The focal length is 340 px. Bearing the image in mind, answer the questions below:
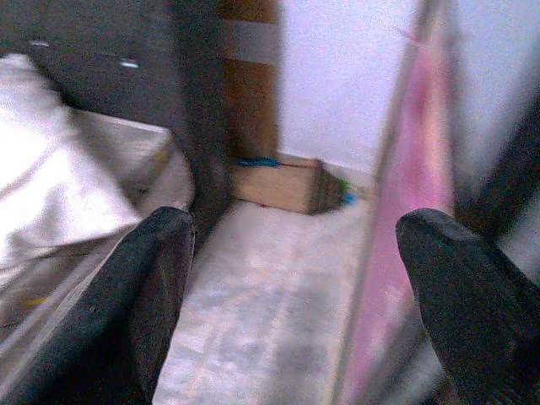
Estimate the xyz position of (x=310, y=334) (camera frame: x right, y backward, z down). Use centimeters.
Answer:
(10.3, -85.8, 33.5)

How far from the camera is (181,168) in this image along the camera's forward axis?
0.846 m

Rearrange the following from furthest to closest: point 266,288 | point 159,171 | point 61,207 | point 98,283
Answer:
point 266,288 > point 159,171 > point 61,207 > point 98,283

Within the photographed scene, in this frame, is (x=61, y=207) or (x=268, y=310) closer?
(x=61, y=207)

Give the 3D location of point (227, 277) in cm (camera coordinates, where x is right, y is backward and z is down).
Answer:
(-12.0, -97.3, 21.7)

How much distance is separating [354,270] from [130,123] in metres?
0.725

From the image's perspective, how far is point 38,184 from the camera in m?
0.521

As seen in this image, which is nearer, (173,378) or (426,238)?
(426,238)

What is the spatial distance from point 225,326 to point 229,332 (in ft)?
0.064

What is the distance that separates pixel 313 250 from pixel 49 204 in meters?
0.712

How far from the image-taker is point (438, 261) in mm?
80

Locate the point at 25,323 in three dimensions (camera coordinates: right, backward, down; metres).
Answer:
(-0.375, -0.528, 0.189)

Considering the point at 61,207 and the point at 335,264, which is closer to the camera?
the point at 61,207

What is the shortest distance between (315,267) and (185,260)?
932 millimetres

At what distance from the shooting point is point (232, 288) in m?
0.950

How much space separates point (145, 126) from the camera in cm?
85.1

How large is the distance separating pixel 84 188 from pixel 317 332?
0.629 m

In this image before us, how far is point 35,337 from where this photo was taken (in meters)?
0.544

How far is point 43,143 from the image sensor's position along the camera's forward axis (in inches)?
21.41

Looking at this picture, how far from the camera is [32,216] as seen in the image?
0.517m

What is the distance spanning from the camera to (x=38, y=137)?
0.548 meters

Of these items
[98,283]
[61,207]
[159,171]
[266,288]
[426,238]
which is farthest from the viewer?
[266,288]

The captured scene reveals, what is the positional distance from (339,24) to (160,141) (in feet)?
1.851
